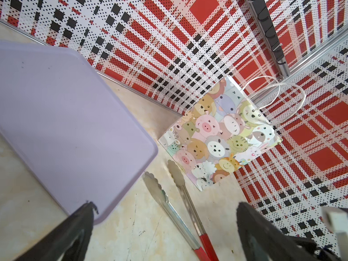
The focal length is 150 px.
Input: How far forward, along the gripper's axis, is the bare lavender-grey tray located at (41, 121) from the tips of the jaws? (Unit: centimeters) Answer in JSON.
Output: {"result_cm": 19.1}
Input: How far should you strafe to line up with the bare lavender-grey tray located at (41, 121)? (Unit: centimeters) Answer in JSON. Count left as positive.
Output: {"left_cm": 22.6}
